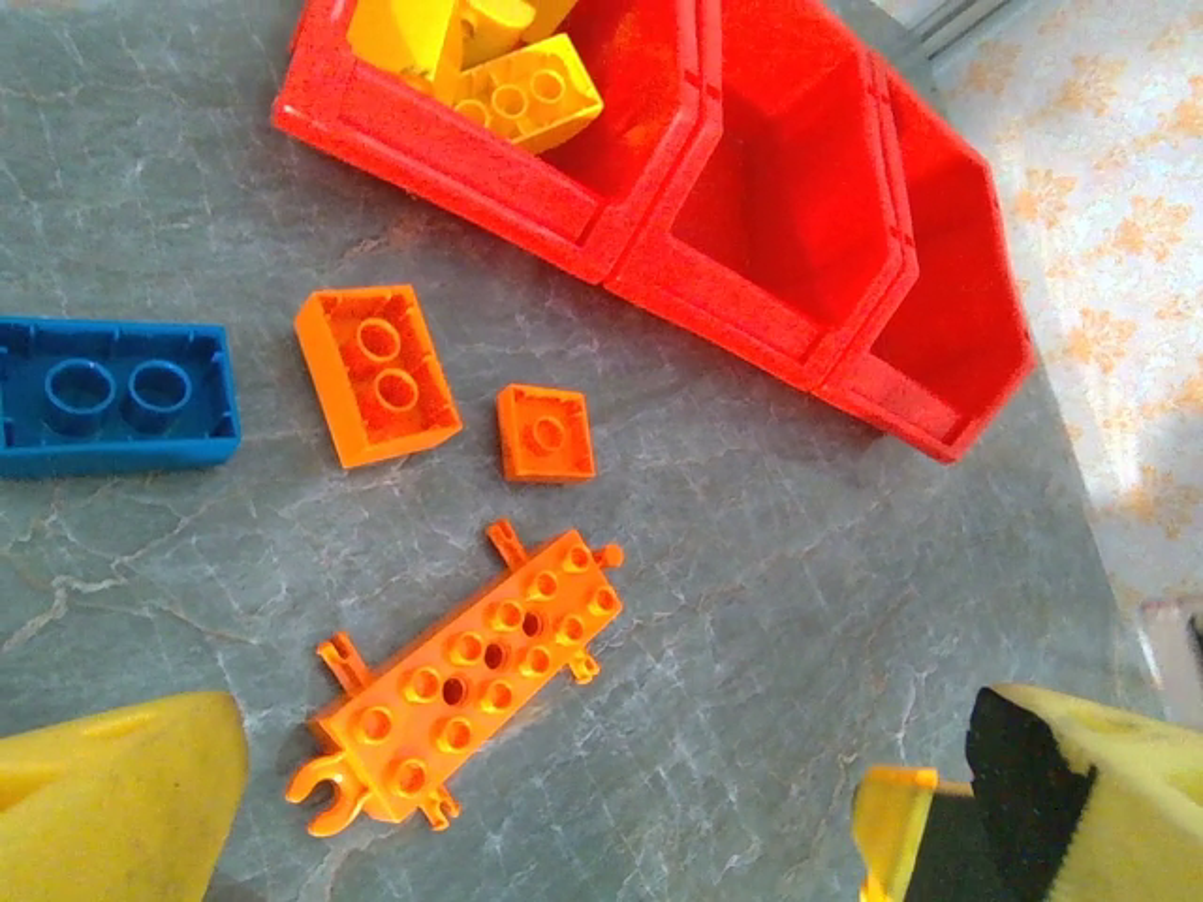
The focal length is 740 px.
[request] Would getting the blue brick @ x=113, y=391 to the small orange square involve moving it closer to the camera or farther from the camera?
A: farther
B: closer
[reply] A
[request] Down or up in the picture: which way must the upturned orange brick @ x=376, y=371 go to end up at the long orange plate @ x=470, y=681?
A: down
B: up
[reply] A
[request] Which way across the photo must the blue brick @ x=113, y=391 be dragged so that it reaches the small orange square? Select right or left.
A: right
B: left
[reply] A
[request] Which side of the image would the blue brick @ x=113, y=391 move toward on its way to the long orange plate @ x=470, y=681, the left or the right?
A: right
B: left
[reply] A
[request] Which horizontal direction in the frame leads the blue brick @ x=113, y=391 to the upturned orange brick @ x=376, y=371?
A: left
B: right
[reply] B
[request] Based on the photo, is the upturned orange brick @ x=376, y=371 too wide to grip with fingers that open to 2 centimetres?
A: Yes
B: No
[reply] A
